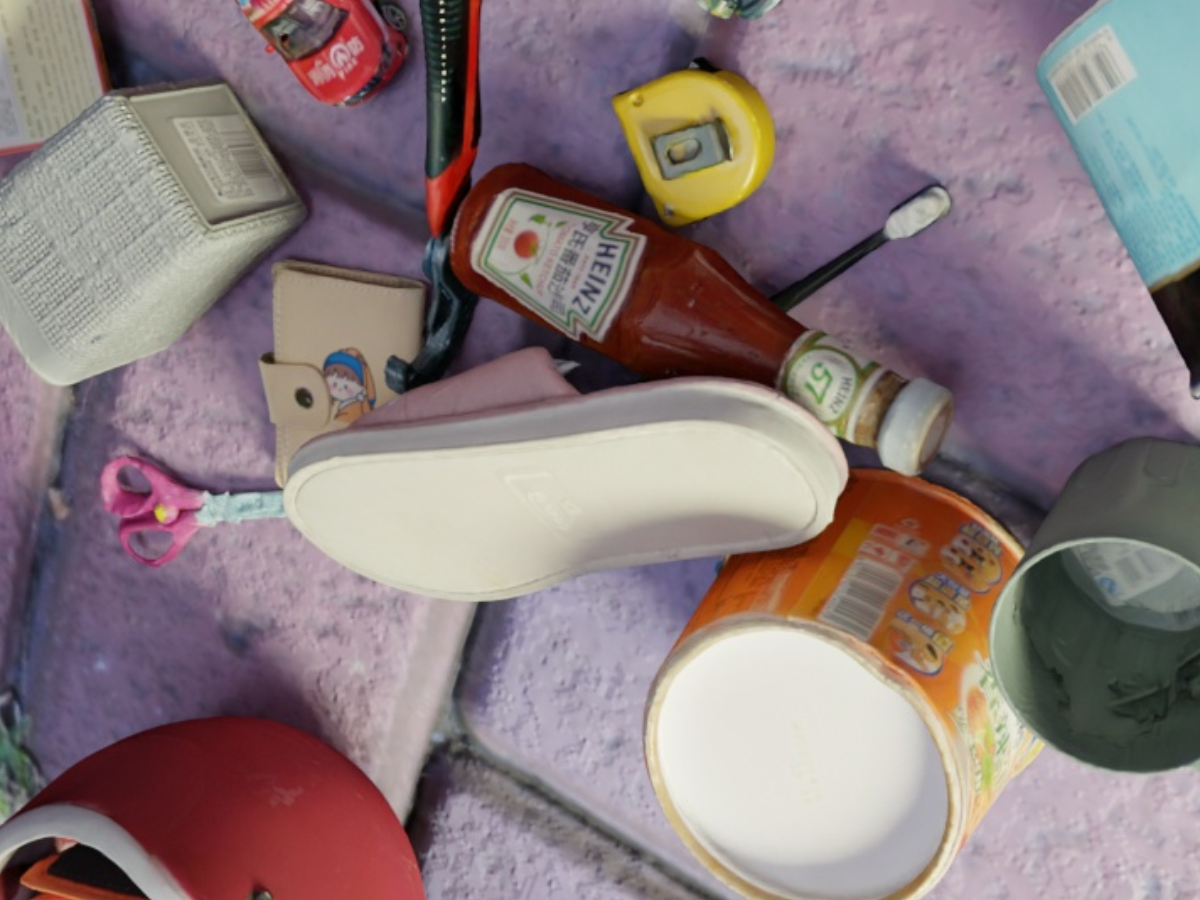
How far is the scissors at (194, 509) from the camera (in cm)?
76.0
